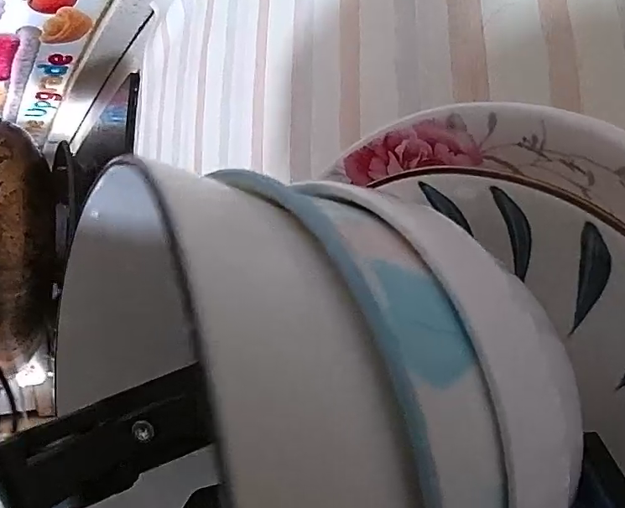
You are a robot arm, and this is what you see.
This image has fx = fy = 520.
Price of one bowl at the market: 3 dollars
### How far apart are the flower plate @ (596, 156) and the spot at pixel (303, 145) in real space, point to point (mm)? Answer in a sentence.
Measured in 3D, the distance from the flower plate @ (596, 156) to the spot at pixel (303, 145) is 164 millimeters.

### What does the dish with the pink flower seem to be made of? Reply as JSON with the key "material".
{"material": "ceramic"}

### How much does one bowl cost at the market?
One bowl costs 3 dollars at the market.

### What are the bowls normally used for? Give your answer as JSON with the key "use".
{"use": "holding or serving food"}

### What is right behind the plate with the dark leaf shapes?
A plate with a pink flower on it is right behind the plate with the dark leaf shapes.

